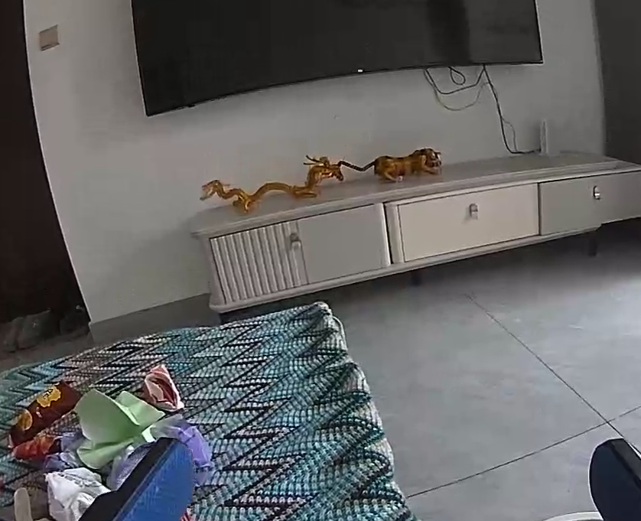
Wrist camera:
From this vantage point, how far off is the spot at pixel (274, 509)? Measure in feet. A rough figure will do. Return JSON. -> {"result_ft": 1}
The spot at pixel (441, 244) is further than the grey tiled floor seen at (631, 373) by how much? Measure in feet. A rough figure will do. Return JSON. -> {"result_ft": 2}
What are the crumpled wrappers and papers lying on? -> A zigzag-patterned woven cloth
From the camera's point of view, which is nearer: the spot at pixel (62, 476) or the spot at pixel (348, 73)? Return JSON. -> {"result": "spot at pixel (62, 476)"}
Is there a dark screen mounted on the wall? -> Yes, a large dark screen hangs on the wall.
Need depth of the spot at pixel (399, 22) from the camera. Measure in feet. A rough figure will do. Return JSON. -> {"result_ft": 5}
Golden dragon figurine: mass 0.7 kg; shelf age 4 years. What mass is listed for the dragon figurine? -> The dragon figurine's listed mass is 0.7 kg.
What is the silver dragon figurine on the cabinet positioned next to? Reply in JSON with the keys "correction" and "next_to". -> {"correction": "the dragon figurine is golden, not silver", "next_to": "a golden animal figurine that looks like a tiger"}
